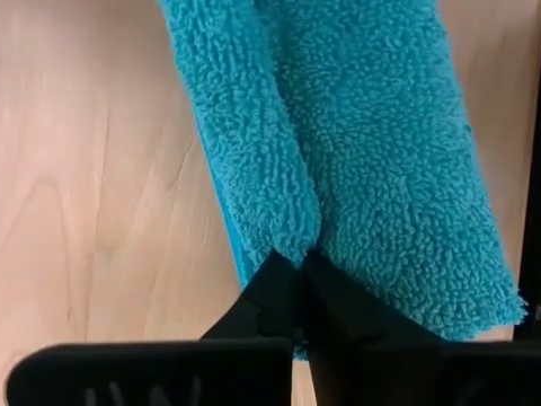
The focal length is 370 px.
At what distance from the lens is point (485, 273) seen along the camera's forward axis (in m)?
0.094

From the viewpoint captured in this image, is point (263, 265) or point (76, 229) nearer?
point (263, 265)

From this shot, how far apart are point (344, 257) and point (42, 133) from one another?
0.330ft

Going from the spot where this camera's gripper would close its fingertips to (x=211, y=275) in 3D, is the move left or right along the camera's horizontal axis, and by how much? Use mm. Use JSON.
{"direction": "left", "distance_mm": 26}

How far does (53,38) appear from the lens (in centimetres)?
11.4

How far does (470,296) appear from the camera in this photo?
0.306 feet

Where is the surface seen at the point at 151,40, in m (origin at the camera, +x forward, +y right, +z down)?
(0.116, -0.038, -0.053)

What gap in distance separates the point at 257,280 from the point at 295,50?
0.066 m

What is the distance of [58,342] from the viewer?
114mm

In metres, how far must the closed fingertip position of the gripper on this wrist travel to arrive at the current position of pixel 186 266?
0.035

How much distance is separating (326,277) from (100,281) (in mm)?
75

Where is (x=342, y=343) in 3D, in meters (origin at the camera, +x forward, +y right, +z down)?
(0.062, 0.012, 0.024)

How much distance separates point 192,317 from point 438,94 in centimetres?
10.0

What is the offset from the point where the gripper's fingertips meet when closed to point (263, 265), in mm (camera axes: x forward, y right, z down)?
(-18, -8, -4)

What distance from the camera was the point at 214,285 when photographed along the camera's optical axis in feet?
0.390

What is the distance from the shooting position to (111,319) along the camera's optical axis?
11.6 cm

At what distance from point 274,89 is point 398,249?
0.054 m

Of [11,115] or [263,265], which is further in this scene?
[11,115]

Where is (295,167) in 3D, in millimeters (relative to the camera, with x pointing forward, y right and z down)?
(99, 7, -10)

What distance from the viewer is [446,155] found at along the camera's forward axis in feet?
0.324

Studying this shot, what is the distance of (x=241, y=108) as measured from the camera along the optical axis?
99 millimetres

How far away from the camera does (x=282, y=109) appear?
10.1 cm

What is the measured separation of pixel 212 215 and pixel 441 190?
2.67 inches

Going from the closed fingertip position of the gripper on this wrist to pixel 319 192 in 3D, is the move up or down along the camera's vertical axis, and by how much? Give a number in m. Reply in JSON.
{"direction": "up", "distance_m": 0.023}
